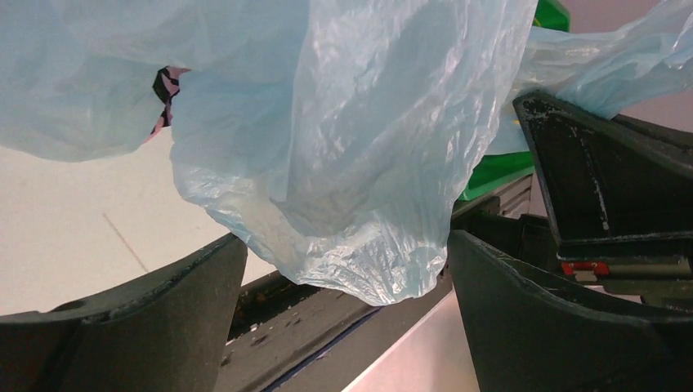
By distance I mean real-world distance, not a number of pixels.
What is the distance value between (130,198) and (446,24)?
6.83 inches

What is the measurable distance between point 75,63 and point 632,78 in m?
0.24

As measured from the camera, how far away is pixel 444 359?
539 mm

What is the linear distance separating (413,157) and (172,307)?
8.5 centimetres

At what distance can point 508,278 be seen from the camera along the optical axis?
0.309 ft

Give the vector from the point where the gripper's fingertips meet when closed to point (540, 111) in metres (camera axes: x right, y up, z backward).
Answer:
(0.096, 0.061, -0.022)

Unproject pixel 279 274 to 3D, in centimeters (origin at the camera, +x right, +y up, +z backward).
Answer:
(-5.4, -6.1, -27.3)

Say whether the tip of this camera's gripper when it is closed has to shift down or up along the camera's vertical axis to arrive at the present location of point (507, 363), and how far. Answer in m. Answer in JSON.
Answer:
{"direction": "down", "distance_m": 0.027}

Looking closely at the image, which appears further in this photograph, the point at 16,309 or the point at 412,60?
the point at 16,309

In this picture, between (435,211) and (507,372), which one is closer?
(507,372)

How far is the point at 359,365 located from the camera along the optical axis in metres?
0.36

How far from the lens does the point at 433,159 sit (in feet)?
0.40

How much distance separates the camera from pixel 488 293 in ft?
0.35

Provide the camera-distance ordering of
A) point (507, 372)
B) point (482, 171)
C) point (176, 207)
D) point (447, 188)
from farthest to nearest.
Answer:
1. point (482, 171)
2. point (176, 207)
3. point (447, 188)
4. point (507, 372)

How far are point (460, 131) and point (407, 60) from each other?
0.098 feet

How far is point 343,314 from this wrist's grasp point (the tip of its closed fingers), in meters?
0.20

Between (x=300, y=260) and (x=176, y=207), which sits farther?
(x=176, y=207)

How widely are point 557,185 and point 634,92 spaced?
5.3 cm

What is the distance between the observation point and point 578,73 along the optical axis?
158mm

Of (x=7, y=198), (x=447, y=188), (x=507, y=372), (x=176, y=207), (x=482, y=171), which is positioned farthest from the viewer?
(x=482, y=171)

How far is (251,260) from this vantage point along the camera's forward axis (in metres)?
0.25

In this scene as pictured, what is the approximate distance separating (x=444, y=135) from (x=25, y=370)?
0.11 m

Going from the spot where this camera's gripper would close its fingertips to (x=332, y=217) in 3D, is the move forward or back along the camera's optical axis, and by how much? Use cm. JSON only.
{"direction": "back", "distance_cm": 2.4}

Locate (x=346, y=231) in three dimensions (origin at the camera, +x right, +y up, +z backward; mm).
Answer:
(-1, -13, -129)

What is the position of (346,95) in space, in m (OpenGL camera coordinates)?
(-0.001, 0.031, -0.109)

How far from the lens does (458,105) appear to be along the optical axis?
11.5 centimetres

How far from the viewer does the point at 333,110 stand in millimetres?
109
